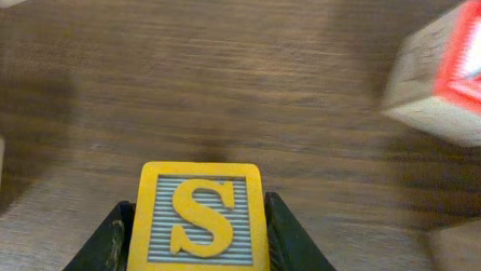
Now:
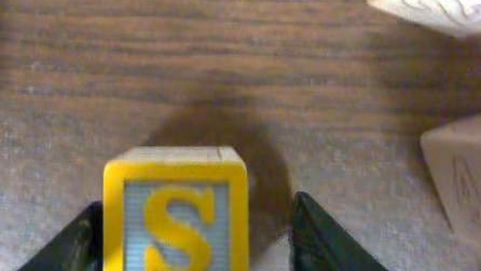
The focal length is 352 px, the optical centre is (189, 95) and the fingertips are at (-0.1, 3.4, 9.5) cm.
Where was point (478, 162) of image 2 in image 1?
[479, 267]
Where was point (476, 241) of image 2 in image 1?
out of view
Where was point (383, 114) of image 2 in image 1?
[396, 210]
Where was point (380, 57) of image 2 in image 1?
[394, 159]
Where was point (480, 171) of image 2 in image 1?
out of view
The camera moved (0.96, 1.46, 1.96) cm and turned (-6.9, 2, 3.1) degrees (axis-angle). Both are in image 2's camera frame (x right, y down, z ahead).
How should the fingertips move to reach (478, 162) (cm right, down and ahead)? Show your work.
Match in image 1: (479, 267)
Lens distortion: small
With the camera's turn undone = (479, 267) rotated by (6.9, -2, -3.1) degrees = (453, 199)
Shift in y = 199 - 162 = 37 px
Pixels from centre = 199 - 95 = 104 px
Depth = (focal length * move down - pixels from centre * move ahead) / shift = (352 * 1.46 - 104 * 1.96) / 37 = (513.92 - 203.84) / 37 = 310.08 / 37 = 8.4 cm
Right of the camera = (x - centre x) * depth / focal length = (478 - 189) * 8.4 / 352 = 6.9 cm
Down from the camera = (y - centre y) * depth / focal length = (162 - 95) * 8.4 / 352 = 1.6 cm
From the fingertips = (right, down, depth) - fingertips = (6.9, 1.6, 8.4) - (-0.1, 3.4, 9.5) = (7.0, -1.8, -1.1) cm
Between the fingers? no
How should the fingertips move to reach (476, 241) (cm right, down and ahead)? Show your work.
Match in image 1: out of view, so can't triangulate
Estimated depth ≈ 8.8 cm
Right of the camera = (x - centre x) * depth / focal length = (476 - 189) * 8.8 / 352 = 7.2 cm
Down from the camera = (y - centre y) * depth / focal length = (241 - 95) * 8.8 / 352 = 3.7 cm
From the fingertips = (right, down, depth) - fingertips = (7.2, 3.7, 8.8) - (-0.1, 3.4, 9.5) = (7.3, 0.3, -0.7) cm
Between the fingers? no
